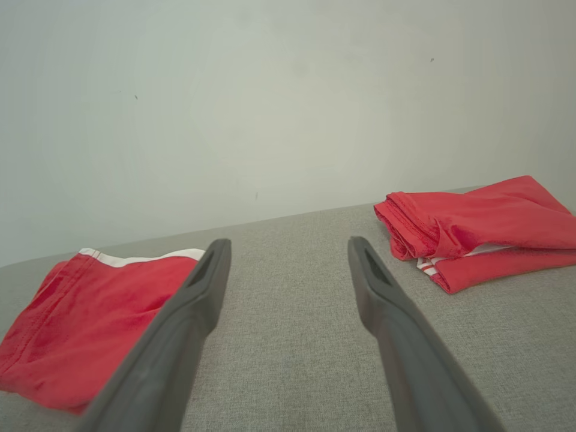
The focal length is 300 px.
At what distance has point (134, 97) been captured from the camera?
61.2cm

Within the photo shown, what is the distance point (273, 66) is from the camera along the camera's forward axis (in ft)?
1.88

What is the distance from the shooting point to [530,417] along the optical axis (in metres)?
0.15

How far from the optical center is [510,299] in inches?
9.32

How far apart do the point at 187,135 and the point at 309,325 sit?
511mm

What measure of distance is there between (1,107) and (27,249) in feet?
1.13

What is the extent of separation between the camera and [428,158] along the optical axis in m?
0.61

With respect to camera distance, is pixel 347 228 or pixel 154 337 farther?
pixel 347 228

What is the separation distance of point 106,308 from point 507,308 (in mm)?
358

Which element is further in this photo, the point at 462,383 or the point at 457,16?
the point at 457,16

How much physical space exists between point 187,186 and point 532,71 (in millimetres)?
725

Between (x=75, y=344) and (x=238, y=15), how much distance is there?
567 mm

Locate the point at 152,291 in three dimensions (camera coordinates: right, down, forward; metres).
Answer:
(-0.127, 0.071, 0.274)

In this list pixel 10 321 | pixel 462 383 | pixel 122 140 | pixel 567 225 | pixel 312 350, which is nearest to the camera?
pixel 462 383

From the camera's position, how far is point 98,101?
621 mm

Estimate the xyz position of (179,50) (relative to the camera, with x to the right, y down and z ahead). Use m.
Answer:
(-0.203, -0.310, 0.578)

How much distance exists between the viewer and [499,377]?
0.591ft

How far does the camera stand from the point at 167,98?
1.994 feet

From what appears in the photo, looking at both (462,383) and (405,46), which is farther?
(405,46)

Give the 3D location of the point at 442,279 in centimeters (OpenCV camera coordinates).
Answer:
(14.4, 5.9, 26.4)

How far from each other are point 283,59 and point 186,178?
1.031 feet

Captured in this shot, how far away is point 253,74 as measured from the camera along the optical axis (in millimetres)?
580

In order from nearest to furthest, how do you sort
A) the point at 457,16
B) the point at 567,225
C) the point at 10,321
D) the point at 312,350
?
the point at 312,350 < the point at 567,225 < the point at 10,321 < the point at 457,16
